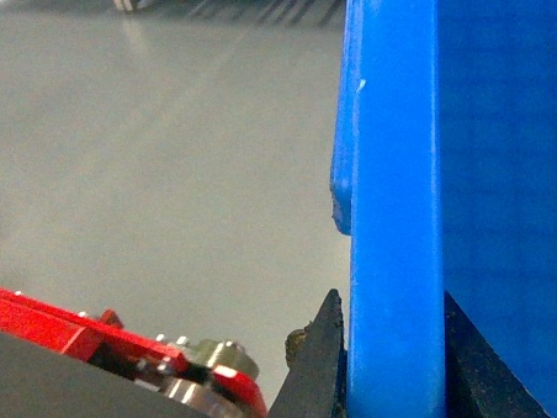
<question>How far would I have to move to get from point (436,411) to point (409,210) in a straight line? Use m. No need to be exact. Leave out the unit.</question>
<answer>0.03</answer>
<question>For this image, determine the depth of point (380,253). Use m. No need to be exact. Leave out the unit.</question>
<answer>0.08</answer>
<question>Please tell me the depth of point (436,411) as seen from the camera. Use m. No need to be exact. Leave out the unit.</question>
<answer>0.07</answer>
